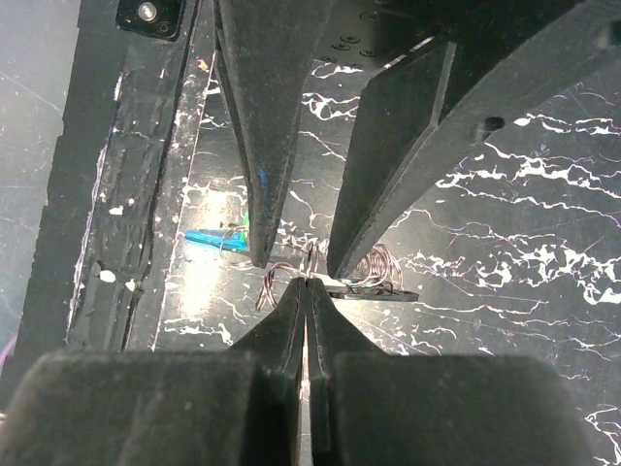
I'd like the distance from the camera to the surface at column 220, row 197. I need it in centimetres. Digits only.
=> 44
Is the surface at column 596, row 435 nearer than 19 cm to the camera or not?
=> no
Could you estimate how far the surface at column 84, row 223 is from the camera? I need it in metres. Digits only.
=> 0.43
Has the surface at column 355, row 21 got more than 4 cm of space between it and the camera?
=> yes
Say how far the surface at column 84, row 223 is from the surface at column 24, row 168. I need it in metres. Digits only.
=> 0.09
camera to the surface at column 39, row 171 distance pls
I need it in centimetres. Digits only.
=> 43
